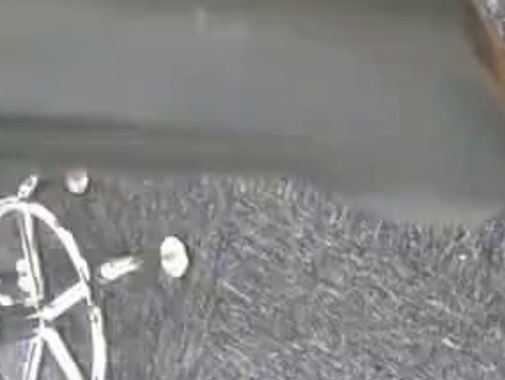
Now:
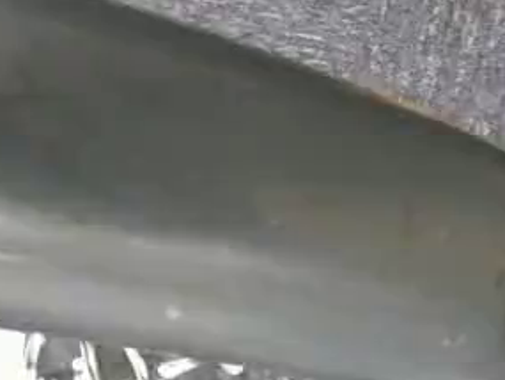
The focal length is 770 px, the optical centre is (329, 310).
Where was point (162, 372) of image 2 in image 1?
[103, 272]
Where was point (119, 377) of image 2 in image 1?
[62, 278]
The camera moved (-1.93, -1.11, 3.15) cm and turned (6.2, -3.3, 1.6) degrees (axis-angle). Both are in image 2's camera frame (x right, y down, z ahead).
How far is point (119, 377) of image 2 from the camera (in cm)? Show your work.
Match in image 1: (62, 278)
Lens distortion: small
Without the rotation = (62, 278) rotated by (-6.2, 3.3, -1.6) degrees = (111, 368)
Shift in y = 368 - 377 = -9 px, too small to triangulate
Depth by eye: about 98.7 cm
